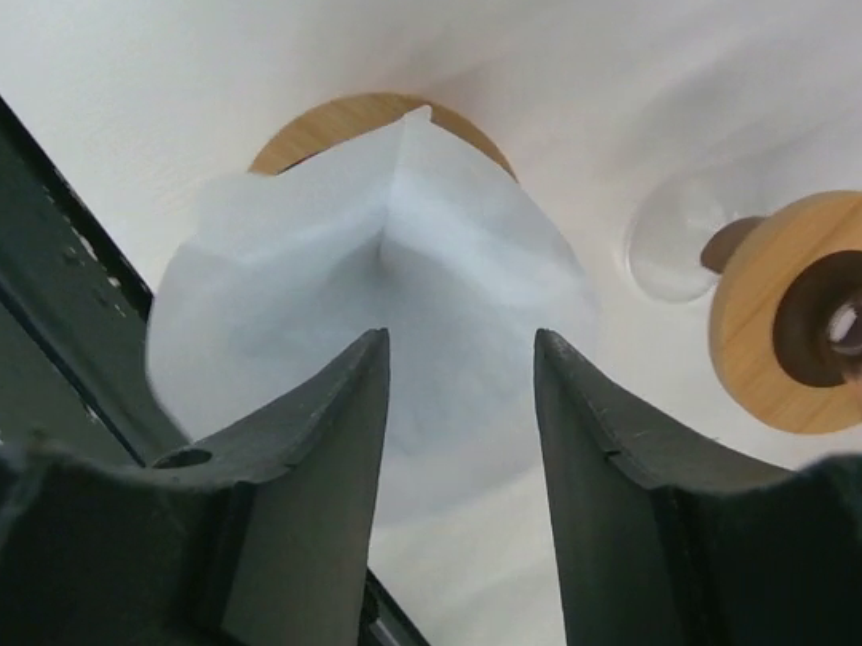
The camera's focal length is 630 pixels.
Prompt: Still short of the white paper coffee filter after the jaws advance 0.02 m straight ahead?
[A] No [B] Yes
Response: B

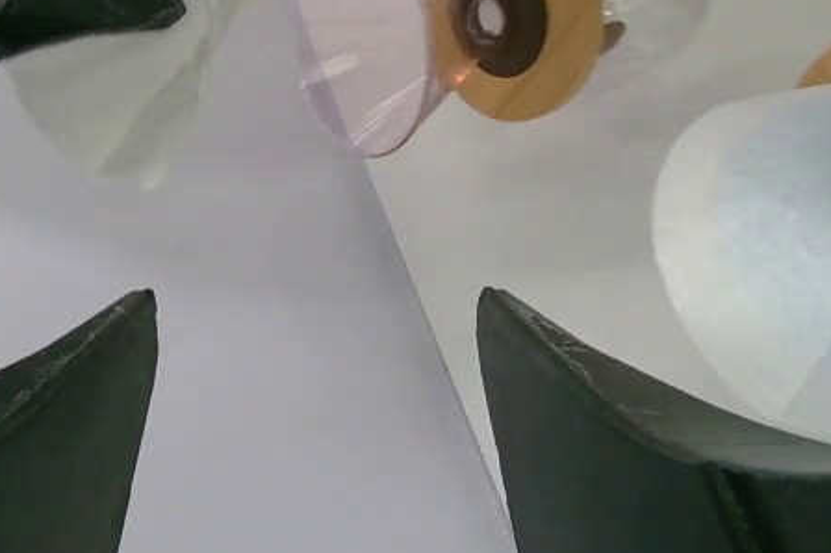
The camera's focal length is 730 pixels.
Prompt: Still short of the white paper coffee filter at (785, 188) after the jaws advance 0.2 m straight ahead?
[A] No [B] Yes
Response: A

